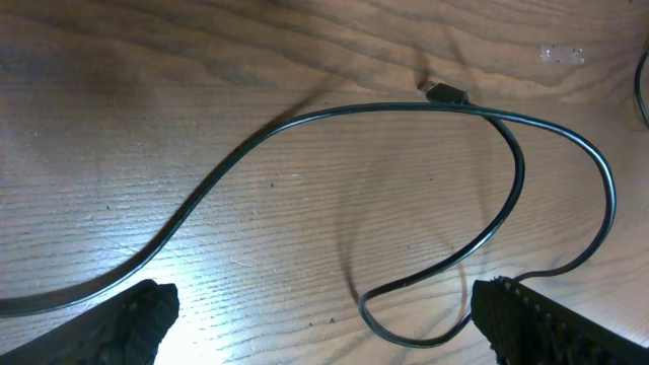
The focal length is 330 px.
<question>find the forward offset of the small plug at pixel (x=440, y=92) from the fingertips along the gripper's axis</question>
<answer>The forward offset of the small plug at pixel (x=440, y=92) from the gripper's fingertips along the gripper's axis is 159 millimeters.</answer>
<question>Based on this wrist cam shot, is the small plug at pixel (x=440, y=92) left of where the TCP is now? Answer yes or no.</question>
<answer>no</answer>
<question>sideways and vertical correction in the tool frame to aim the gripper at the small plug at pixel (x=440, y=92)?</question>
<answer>The alignment correction needed for the small plug at pixel (x=440, y=92) in the gripper's frame is 78 millimeters to the right and 29 millimeters up.</answer>
